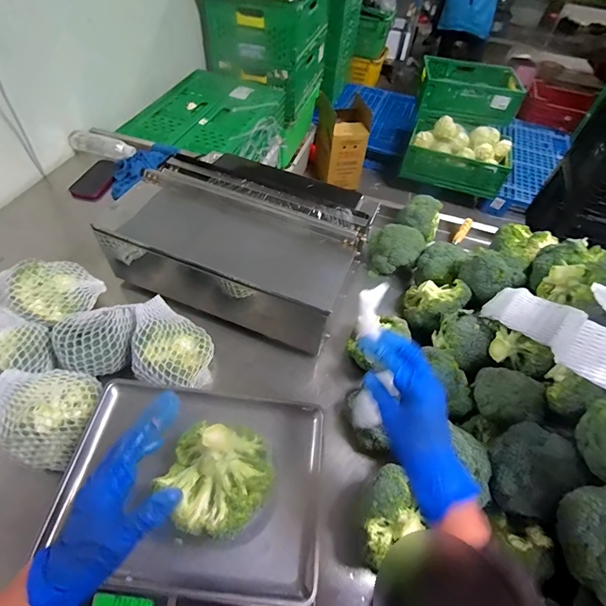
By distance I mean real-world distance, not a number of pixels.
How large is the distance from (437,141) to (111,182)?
1.919m

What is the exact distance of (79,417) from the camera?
0.555m

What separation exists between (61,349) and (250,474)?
39.8cm

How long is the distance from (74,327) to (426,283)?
0.664 m

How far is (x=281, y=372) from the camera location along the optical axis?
0.736 m

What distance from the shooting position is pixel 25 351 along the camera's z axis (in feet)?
1.944

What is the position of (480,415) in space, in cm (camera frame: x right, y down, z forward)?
(29.5, 18.7, 60.3)

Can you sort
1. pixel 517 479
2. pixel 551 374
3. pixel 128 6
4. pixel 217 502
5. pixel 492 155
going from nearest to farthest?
pixel 217 502
pixel 517 479
pixel 551 374
pixel 128 6
pixel 492 155

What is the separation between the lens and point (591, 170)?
103.4 centimetres

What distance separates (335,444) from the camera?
0.640 metres

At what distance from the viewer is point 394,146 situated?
103.32 inches

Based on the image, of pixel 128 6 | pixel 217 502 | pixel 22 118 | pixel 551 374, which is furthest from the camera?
pixel 128 6

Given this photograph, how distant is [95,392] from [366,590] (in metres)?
0.501

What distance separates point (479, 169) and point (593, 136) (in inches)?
44.30

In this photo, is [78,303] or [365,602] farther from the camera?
[78,303]

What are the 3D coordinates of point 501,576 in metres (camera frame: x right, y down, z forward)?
(0.158, 0.218, 0.289)

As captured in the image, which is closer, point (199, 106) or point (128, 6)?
point (128, 6)

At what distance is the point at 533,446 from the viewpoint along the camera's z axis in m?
0.497

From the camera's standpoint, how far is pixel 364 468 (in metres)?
0.622

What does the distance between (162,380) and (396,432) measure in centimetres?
39.2

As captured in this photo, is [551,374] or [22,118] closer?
[551,374]

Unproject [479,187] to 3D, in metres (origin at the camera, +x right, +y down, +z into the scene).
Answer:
(1.086, -0.706, 2.226)

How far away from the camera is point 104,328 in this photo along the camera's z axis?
0.606 meters
